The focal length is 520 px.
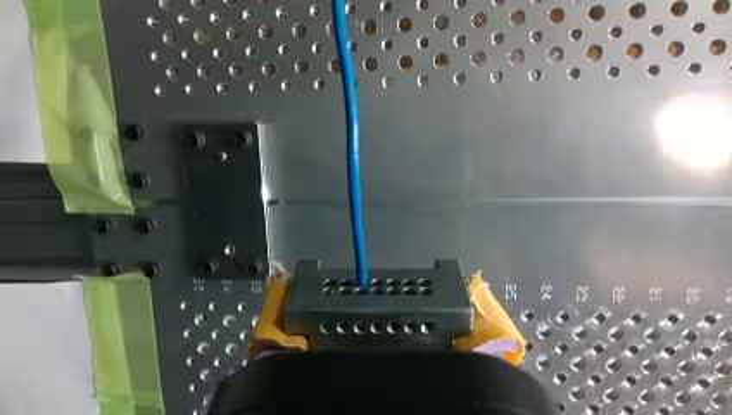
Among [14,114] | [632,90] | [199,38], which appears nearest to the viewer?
[632,90]

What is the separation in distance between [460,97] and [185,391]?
267 millimetres

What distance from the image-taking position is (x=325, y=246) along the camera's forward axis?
0.323 m

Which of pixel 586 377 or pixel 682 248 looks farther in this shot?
pixel 586 377

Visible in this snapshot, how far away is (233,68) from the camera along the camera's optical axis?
309 millimetres

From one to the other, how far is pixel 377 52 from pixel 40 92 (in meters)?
0.213

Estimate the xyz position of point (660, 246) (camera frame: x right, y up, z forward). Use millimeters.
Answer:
(163, -14, 292)

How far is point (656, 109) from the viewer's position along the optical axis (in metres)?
0.277

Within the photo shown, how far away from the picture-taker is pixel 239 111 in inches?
12.30

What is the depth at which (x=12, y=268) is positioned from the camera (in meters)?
0.373

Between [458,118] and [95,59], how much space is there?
0.730 feet

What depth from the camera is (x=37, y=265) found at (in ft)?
1.209

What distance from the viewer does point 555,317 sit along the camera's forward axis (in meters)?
0.310

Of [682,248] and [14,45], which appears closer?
[682,248]

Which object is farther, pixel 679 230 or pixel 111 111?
pixel 111 111

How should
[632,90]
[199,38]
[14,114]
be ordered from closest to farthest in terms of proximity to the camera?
[632,90], [199,38], [14,114]

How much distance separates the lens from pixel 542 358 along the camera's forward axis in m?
0.319

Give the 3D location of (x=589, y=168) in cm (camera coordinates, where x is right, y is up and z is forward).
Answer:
(12.3, 3.0, 28.9)

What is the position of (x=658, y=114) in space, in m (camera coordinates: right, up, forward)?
(0.154, 0.057, 0.278)

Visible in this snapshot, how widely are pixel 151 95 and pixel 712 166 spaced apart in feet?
1.059

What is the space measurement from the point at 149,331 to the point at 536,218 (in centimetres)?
26.3

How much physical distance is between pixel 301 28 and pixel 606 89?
171 millimetres

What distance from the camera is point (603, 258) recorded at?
29.8 centimetres
